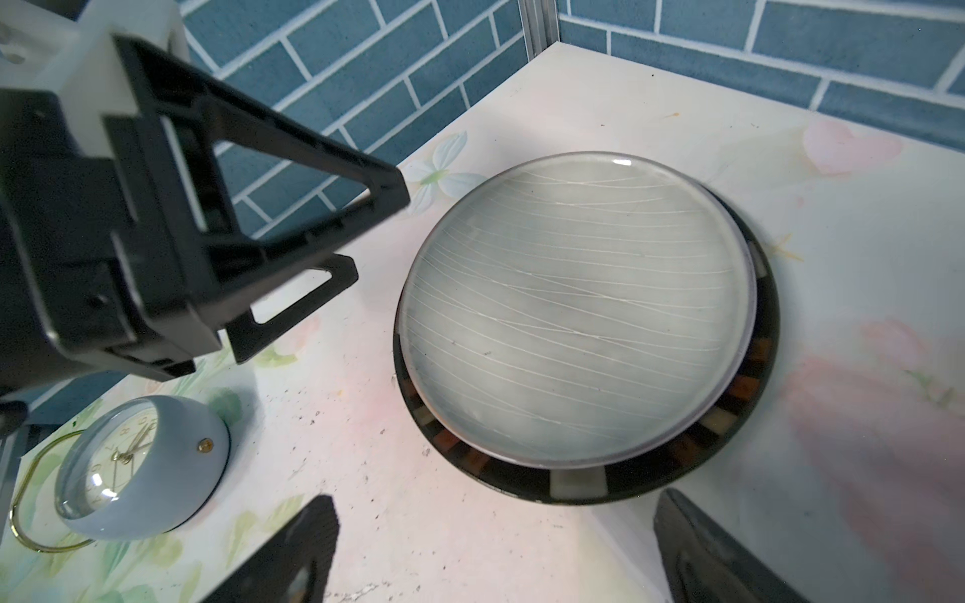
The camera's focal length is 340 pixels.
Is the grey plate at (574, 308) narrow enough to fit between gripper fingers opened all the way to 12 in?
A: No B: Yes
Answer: B
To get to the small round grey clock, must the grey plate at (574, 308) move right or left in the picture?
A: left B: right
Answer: A
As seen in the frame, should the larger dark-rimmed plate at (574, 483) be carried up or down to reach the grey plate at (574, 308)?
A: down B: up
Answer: B
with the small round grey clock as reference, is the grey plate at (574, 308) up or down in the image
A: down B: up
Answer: B
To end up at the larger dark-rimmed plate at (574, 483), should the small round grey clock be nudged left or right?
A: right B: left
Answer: A
